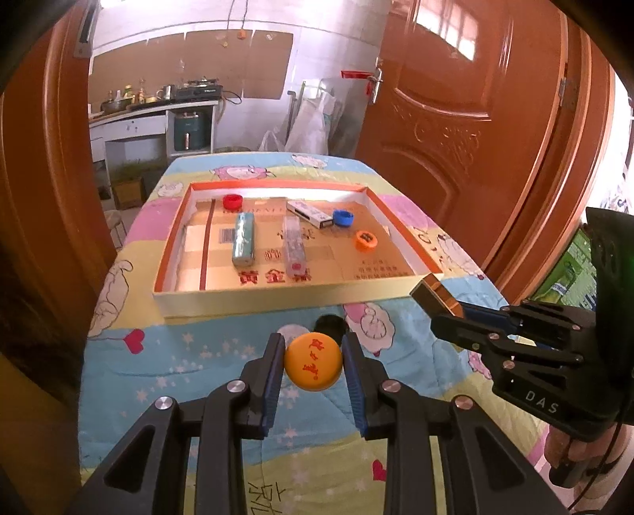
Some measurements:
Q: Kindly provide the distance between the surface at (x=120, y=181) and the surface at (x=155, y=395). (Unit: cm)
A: The 3D distance between the surface at (x=120, y=181) and the surface at (x=155, y=395) comes to 193.0 centimetres.
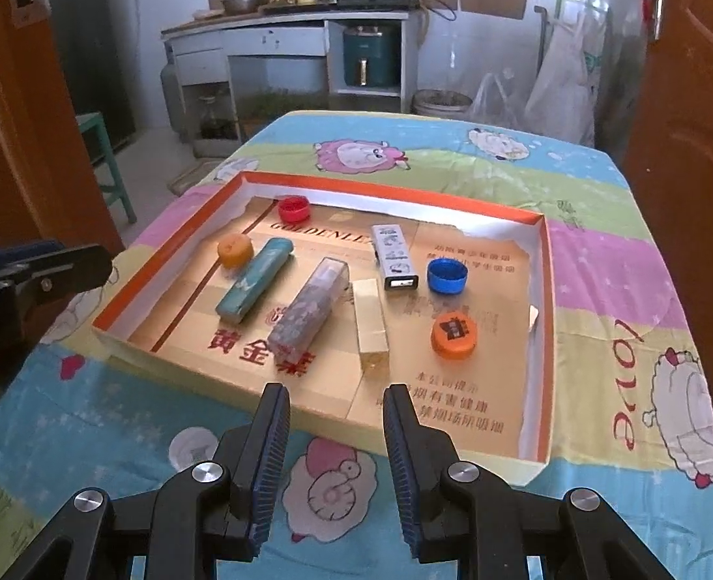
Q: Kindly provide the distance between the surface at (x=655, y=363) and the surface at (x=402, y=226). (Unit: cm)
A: The 3D distance between the surface at (x=655, y=363) and the surface at (x=402, y=226) comes to 24.9 centimetres.
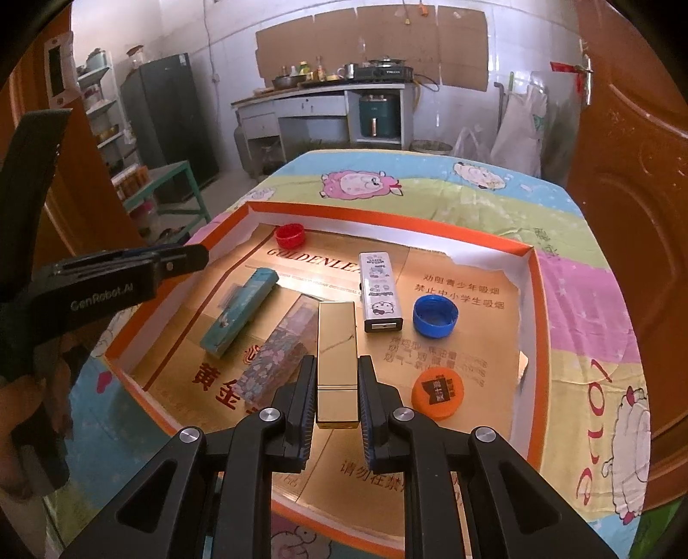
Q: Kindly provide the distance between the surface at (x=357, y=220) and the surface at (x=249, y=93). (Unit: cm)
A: The 3D distance between the surface at (x=357, y=220) and the surface at (x=249, y=93) comes to 249.2 centimetres.
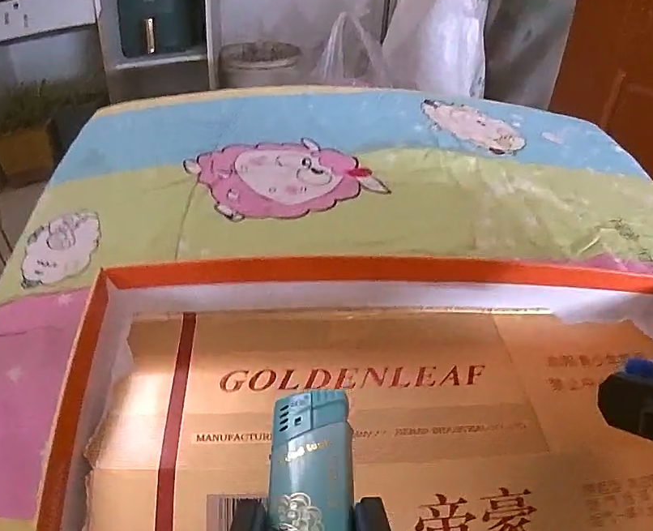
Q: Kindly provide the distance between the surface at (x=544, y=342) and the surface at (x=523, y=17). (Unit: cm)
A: The 3D distance between the surface at (x=544, y=342) and the surface at (x=523, y=17) comes to 144.8 centimetres.
